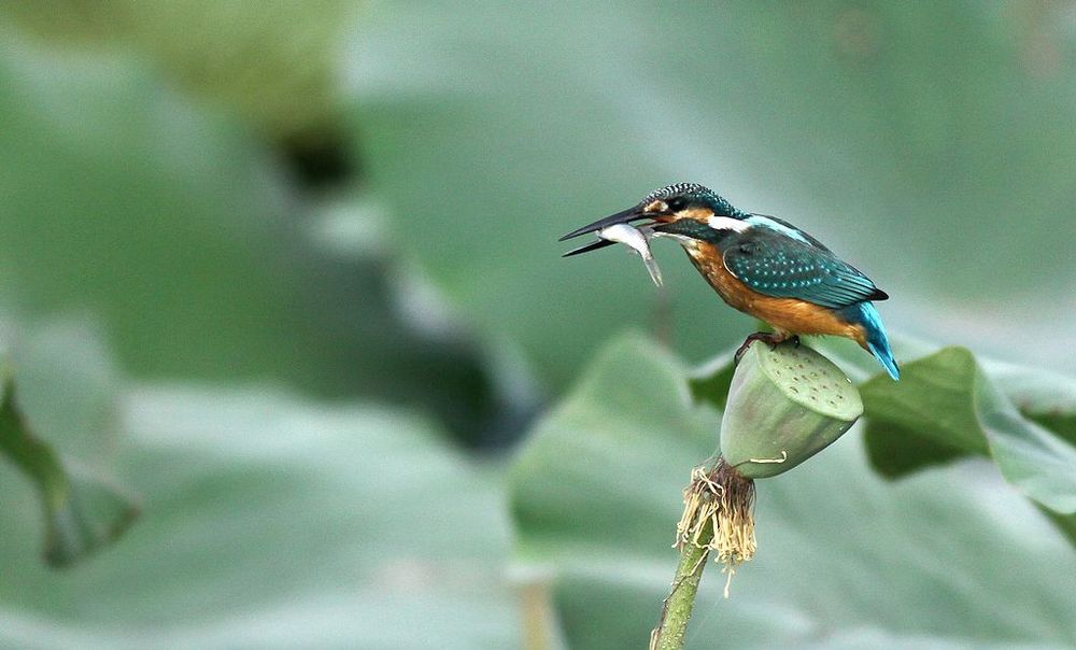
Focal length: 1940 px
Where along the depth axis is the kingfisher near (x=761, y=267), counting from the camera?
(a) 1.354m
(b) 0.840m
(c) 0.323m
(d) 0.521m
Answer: b
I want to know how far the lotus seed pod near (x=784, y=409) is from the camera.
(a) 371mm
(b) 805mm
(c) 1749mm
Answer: b
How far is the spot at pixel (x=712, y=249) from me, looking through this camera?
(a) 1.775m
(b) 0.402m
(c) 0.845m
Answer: c
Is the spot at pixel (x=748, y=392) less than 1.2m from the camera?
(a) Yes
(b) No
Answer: a
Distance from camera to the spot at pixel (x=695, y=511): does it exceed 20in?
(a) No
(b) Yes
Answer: b
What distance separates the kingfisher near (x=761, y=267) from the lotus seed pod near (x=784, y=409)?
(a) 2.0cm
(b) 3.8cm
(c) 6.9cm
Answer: c
